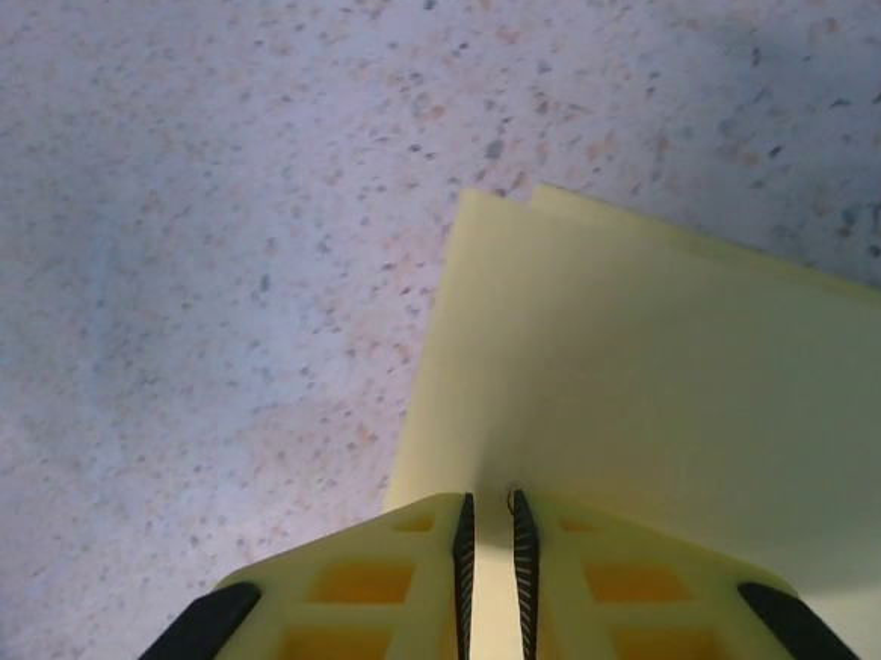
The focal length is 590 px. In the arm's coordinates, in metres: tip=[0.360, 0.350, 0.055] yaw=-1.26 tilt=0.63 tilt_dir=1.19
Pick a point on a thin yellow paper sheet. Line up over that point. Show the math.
Thin yellow paper sheet: at (747, 410)
Where the gripper would land: (584, 450)
Error right in the picture ≈ 0.032 m
Error up in the picture ≈ 0.013 m
Picture right, in the arm's axes = (cos(yaw), sin(yaw)) = (cos(-1.26), sin(-1.26)) = (0.306, -0.952)
Picture up, in the arm's axes = (-sin(yaw), cos(yaw)) = (0.952, 0.306)
Move = error right * picture right + error up * picture up = 0.032 * (0.306, -0.952) + 0.013 * (0.952, 0.306) = (0.022, -0.026) m
New position = tip + move = (0.360, 0.350) + (0.022, -0.026) = (0.382, 0.324) m
Distance to move = sqrt(0.022^2 + (-0.026)^2) = 0.034 m
Lined up before the move (within 0.02 m)? 0.034 >= 0.02, so no
